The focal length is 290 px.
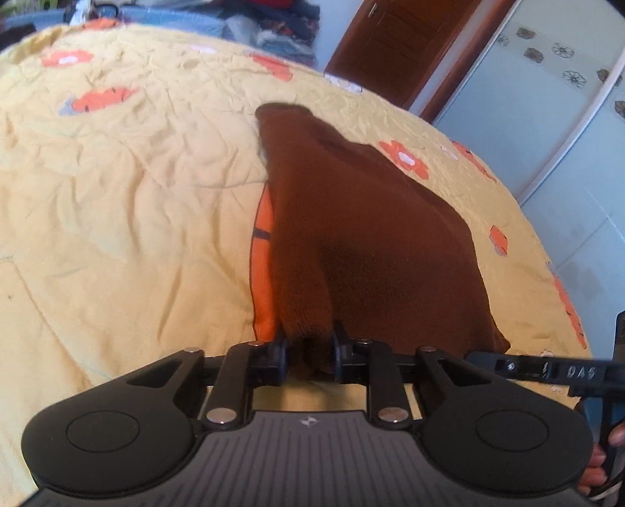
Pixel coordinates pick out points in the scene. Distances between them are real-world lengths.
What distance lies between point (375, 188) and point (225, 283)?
0.450 feet

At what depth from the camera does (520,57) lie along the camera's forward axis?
2.679 feet

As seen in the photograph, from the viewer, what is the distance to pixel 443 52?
6.255 feet

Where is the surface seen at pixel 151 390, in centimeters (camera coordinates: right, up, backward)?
(-4.1, -3.4, -6.3)

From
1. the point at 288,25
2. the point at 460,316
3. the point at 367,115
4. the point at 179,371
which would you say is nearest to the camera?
the point at 179,371

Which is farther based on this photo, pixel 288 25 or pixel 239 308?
pixel 288 25

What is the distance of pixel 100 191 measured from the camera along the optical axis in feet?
0.518

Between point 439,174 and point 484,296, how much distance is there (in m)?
0.326

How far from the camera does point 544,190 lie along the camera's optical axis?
2.477 feet

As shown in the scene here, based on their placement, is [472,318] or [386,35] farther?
[386,35]

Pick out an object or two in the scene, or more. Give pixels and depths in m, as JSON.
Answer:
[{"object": "yellow flowered quilt", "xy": [116, 218], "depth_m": 0.153}, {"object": "brown garment", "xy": [375, 241], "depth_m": 0.178}]

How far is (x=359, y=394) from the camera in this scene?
0.155 metres

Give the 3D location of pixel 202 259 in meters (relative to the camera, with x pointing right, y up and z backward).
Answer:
(-0.063, 0.000, -0.166)

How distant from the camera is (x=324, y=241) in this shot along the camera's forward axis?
0.162 meters

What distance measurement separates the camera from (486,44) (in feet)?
3.238

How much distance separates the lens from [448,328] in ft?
0.576

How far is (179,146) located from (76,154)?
9.1 cm

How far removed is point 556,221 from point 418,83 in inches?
83.80
